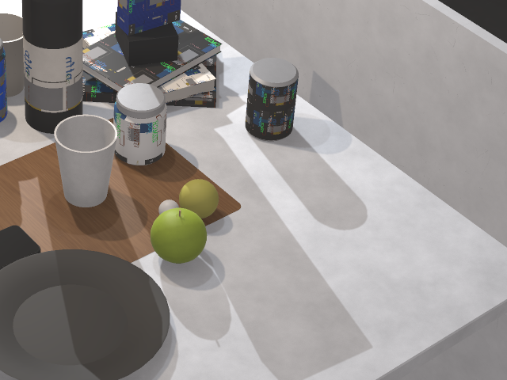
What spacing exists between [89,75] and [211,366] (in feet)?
2.083

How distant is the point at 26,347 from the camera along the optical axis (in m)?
1.960

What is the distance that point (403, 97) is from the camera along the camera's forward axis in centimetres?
241.0

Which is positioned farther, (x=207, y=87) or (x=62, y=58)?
(x=207, y=87)

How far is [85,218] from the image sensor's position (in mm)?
2168

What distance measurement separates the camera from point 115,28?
247.5cm

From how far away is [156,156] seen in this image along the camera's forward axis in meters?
2.264

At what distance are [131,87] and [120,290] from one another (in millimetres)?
348

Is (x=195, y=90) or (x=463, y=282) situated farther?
(x=195, y=90)

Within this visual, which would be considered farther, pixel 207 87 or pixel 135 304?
pixel 207 87

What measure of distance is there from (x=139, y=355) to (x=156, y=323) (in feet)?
0.207

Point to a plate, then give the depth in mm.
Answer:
(78, 317), 2010 mm

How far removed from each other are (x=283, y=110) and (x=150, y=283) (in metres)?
0.397

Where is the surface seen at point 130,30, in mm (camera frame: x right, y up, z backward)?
(-189, 245, -2343)

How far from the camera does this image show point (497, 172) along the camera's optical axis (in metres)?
2.308

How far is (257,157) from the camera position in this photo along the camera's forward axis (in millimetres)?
2305

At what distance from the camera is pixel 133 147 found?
224.1 cm

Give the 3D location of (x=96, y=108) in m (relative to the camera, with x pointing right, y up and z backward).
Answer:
(-0.244, 0.127, -2.372)

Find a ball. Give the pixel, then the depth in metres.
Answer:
[199, 197], 2.148 metres
